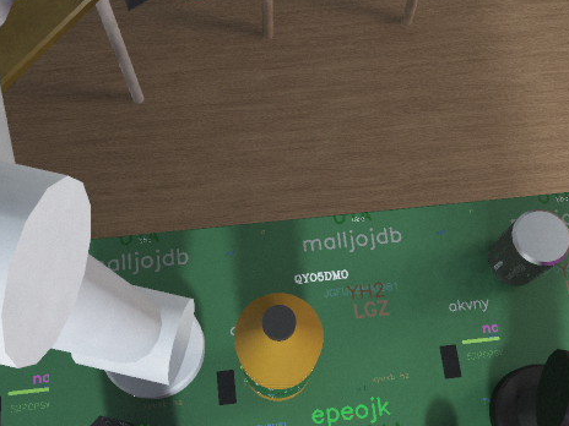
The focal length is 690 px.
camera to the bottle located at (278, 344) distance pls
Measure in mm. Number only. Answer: 620
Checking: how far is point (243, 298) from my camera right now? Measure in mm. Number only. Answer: 924
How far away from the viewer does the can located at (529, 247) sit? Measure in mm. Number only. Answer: 838
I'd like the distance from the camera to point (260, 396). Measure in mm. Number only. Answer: 876
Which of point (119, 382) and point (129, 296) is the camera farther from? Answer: point (119, 382)
